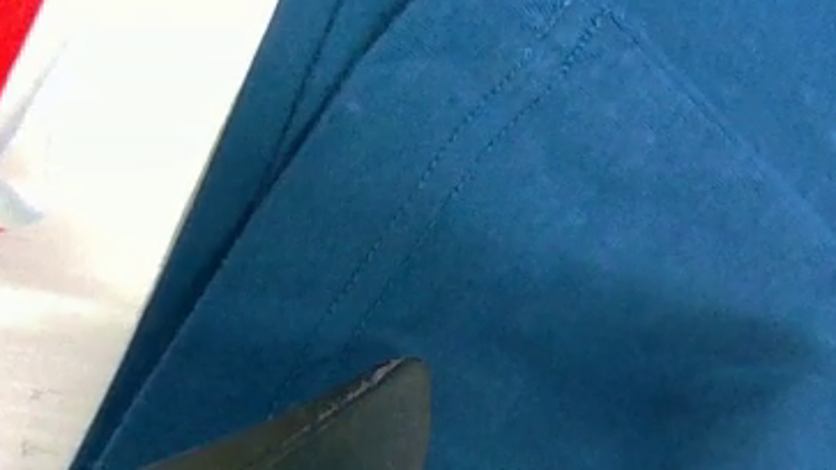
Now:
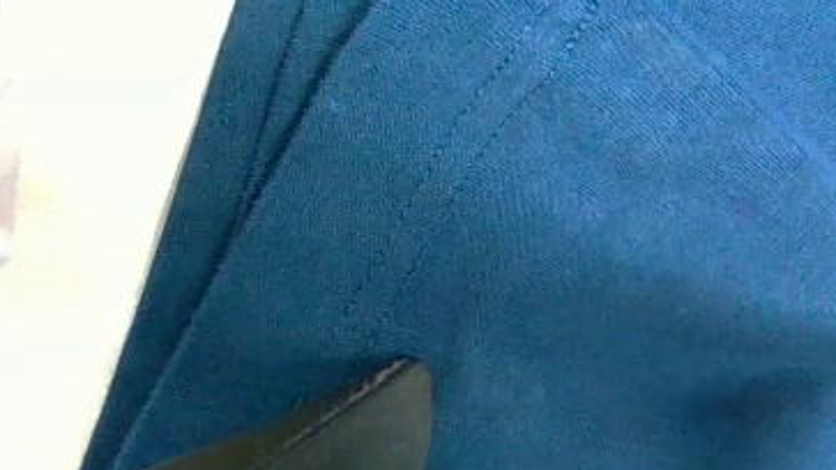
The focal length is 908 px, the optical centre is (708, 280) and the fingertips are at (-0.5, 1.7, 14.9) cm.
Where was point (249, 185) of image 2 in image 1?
[270, 171]
